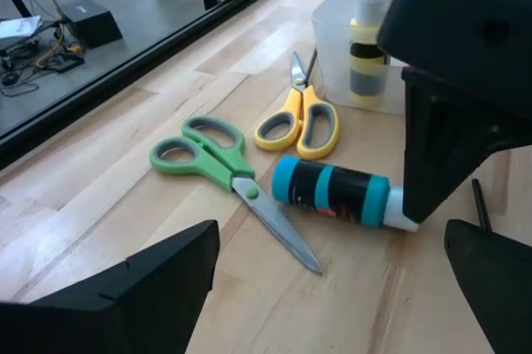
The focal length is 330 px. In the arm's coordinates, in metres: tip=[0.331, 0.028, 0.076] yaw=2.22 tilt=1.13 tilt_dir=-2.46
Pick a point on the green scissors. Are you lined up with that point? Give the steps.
Green scissors: at (218, 162)
Where the gripper would land if it went straight down: (335, 337)
Offset right in the picture ≈ -0.088 m
Offset up in the picture ≈ 0.135 m
Picture right, in the arm's axes = (cos(yaw), sin(yaw)) = (cos(2.22), sin(2.22)) = (-0.605, 0.797)
Picture up, in the arm's axes = (-sin(yaw), cos(yaw)) = (-0.797, -0.605)
Move = offset right × picture right + offset up × picture up = -0.088 × (-0.605, 0.797) + 0.135 × (-0.797, -0.605) = (-0.054, -0.152) m
Goal = tip + move = (0.331, 0.028) + (-0.054, -0.152) = (0.277, -0.124) m
Distance to move = √((-0.054)² + (-0.152)²) = 0.161 m
Lined up (within 0.02 m)? 0.161 ≥ 0.02, so no
